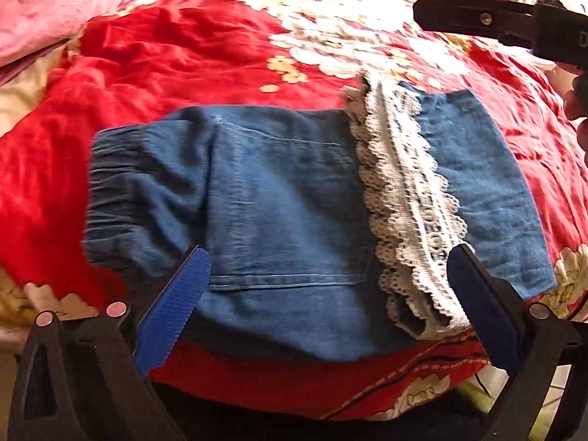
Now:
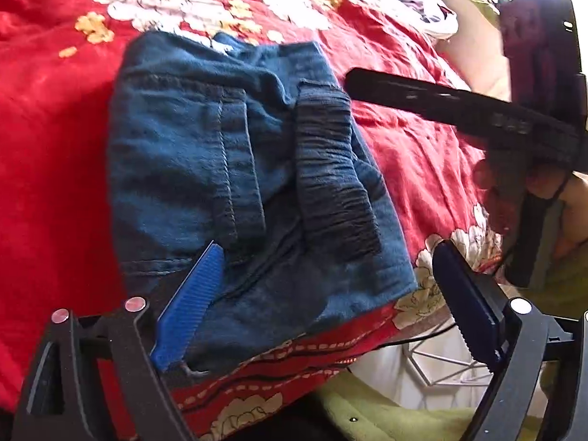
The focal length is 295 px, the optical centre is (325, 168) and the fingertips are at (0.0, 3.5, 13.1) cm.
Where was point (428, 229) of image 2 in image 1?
[562, 242]
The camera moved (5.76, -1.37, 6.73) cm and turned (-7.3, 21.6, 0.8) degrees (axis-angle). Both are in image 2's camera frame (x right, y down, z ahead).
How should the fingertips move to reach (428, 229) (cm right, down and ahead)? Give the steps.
In image 1: (562, 242)
Lens distortion: too large to triangulate
Depth by eye ~ 25.6 cm
Right of the camera ~ 9.4 cm
Down from the camera ~ 5.6 cm
Offset = (right, down, depth) - fingertips = (9.4, 5.6, 25.6) - (0.0, 3.5, 13.1) = (9.4, 2.1, 12.5) cm
Between the fingers? no
